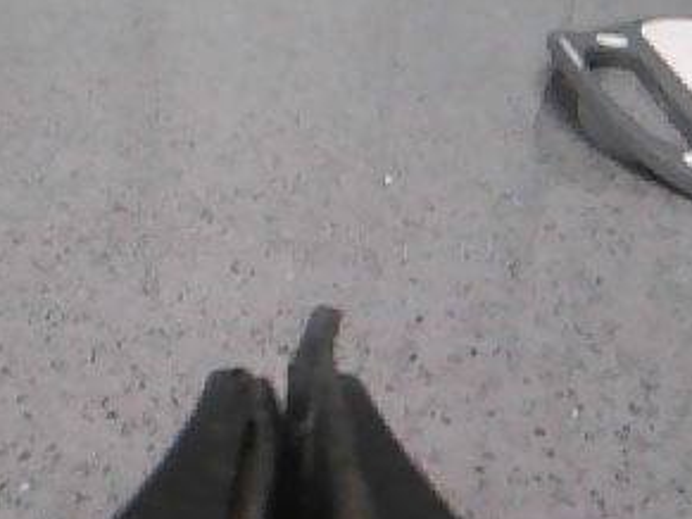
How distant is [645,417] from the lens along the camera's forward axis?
0.29 m

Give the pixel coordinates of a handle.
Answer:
(633, 98)

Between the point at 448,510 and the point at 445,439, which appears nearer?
the point at 448,510

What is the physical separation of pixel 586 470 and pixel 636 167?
7.55 inches

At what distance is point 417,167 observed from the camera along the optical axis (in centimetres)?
41.9

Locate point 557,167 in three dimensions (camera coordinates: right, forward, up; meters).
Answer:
(0.077, 0.427, 0.034)

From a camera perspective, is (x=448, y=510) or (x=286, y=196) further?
(x=286, y=196)

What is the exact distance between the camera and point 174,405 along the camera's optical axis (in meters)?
0.28

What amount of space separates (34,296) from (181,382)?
0.194ft

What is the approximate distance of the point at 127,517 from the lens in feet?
0.30

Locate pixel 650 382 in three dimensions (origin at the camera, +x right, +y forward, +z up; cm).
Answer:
(7.7, 30.1, -3.1)

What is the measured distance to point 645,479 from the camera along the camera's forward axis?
26.5cm

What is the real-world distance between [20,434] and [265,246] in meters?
0.11

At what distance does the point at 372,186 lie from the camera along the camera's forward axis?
0.40 metres

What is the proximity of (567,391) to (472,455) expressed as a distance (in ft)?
0.13

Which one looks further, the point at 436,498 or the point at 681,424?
the point at 681,424

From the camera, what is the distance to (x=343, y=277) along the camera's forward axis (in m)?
0.34

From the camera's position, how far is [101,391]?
0.917ft
